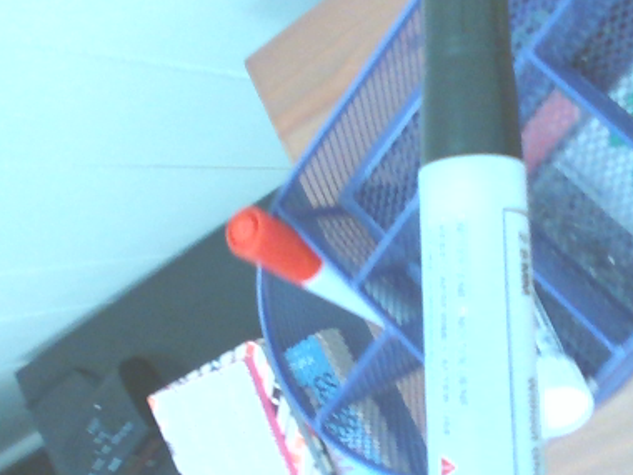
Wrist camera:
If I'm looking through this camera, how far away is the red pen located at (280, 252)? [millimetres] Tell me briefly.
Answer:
About 326 mm from the camera.
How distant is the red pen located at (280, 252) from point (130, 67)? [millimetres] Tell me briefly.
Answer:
Somewhere around 170 mm.
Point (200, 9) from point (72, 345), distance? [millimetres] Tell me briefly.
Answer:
About 436 mm apart.
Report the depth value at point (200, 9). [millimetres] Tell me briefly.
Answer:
Point (200, 9) sits about 442 mm away.
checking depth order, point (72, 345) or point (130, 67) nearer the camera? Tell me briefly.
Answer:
Point (130, 67) is closer.
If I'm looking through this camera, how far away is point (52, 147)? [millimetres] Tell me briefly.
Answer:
Its depth is about 484 mm.
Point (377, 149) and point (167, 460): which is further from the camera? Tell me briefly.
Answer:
Farther: point (167, 460)
